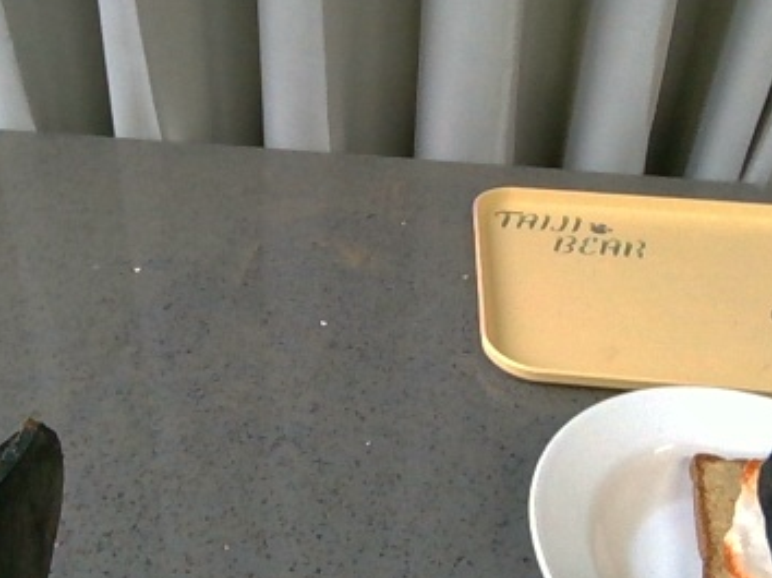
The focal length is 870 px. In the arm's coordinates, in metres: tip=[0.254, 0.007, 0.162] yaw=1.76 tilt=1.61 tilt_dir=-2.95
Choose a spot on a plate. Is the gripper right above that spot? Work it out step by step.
Plate: at (611, 487)
Where the gripper would land: below the image
Error right in the image ~ 0.130 m
Error up in the image ~ 0.230 m
Image right, in the arm's axes = (cos(yaw), sin(yaw)) = (cos(1.76), sin(1.76)) = (-0.188, 0.982)
Image up, in the arm's axes = (-sin(yaw), cos(yaw)) = (-0.982, -0.188)
Move = error right * image right + error up * image up = 0.130 * (-0.188, 0.982) + 0.230 * (-0.982, -0.188) = (-0.250, 0.084) m
New position = tip + move = (0.254, 0.007) + (-0.250, 0.084) = (0.004, 0.091) m
Length of the move = sqrt((-0.250)**2 + 0.084**2) = 0.264 m
Lined up (within 0.02 m)? 0.264 >= 0.02, so no
